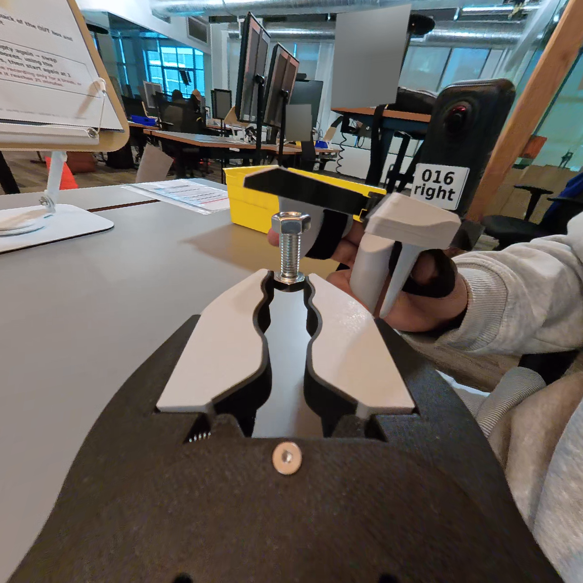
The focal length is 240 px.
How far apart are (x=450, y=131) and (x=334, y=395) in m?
0.20

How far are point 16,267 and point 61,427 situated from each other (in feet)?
0.83

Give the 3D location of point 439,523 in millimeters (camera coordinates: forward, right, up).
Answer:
(42, 25, -39)

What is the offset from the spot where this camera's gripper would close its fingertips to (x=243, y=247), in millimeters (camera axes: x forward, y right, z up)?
(284, -83, 67)

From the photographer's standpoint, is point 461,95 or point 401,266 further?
point 461,95

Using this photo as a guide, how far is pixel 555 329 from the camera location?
9.49 inches

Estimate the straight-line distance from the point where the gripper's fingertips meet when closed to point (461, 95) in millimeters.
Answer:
166

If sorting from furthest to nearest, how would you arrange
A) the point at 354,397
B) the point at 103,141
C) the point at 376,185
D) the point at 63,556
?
1. the point at 376,185
2. the point at 103,141
3. the point at 354,397
4. the point at 63,556

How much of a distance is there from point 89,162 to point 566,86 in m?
7.61

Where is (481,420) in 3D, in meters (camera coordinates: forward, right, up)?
(0.222, 0.173, -0.117)

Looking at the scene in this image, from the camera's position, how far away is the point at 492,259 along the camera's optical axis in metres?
0.24

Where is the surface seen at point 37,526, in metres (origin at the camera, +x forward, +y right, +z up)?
(0.122, -0.126, -0.117)

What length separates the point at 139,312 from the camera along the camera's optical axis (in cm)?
25.9

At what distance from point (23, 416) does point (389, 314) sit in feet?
0.90

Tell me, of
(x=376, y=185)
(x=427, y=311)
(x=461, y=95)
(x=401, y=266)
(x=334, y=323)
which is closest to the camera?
(x=334, y=323)

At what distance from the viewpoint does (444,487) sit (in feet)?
0.15

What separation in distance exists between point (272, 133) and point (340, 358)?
482.7 cm

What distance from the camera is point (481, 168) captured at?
17.3cm

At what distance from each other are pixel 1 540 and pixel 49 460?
34mm

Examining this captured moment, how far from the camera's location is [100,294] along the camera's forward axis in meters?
0.28

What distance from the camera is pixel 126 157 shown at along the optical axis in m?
4.00

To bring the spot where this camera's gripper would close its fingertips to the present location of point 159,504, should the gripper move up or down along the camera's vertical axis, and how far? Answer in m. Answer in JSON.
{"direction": "down", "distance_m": 0.048}

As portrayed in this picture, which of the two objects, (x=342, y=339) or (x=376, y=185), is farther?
(x=376, y=185)

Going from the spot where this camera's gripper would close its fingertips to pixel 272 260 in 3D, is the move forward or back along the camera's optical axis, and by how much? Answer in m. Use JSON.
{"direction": "forward", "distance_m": 0.260}

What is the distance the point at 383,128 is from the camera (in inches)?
58.82

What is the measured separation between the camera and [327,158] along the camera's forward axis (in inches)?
161.92

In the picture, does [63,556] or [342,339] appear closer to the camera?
[63,556]
